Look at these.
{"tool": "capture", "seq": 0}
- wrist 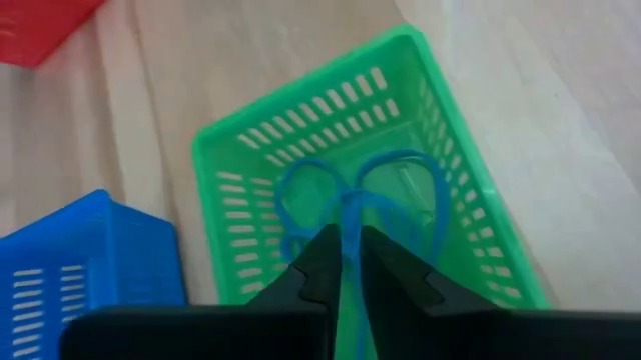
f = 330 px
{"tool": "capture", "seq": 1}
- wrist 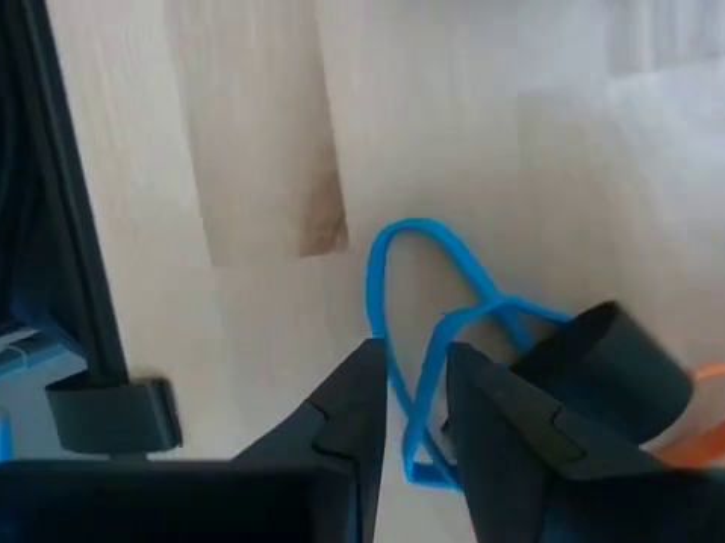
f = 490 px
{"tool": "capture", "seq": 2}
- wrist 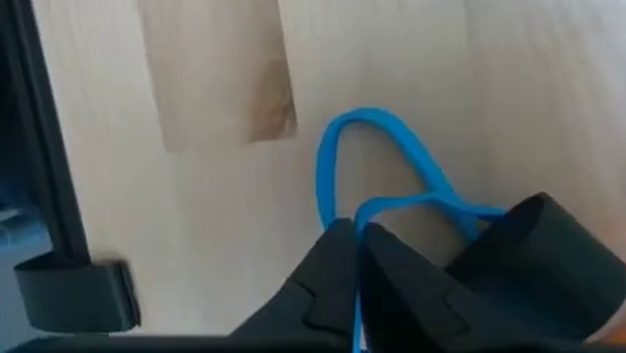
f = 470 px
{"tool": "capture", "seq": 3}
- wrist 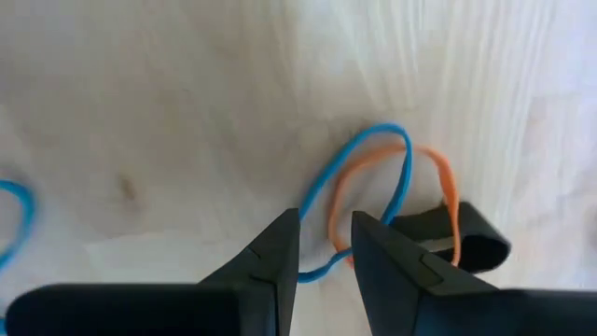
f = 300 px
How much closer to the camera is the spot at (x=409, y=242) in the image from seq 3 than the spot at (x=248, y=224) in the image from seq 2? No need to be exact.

6 cm

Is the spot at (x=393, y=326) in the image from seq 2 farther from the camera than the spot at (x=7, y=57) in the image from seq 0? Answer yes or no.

no

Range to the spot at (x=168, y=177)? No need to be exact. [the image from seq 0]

23 cm

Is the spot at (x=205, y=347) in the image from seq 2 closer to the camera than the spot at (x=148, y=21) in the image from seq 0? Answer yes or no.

yes

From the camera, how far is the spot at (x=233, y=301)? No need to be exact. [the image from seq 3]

3 cm

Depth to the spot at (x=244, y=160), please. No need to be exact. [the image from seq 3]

12 cm

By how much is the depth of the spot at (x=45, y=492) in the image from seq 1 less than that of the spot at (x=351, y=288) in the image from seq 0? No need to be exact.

13 cm

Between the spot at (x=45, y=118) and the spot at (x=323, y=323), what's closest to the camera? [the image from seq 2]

the spot at (x=323, y=323)

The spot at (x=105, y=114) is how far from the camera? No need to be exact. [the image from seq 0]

28 cm

